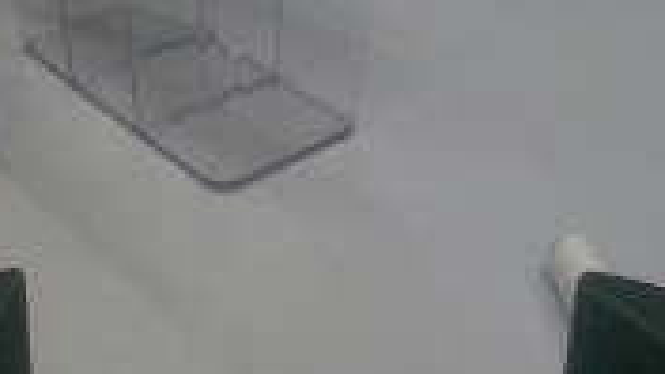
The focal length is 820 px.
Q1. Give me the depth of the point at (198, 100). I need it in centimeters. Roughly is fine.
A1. around 23 cm

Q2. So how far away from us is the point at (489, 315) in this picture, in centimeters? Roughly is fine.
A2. around 21 cm

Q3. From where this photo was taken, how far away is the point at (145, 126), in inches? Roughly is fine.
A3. around 10 in

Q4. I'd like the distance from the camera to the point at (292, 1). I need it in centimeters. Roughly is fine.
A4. around 23 cm

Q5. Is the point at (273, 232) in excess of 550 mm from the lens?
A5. no

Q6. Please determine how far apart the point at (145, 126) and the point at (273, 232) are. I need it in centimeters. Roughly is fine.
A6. around 6 cm

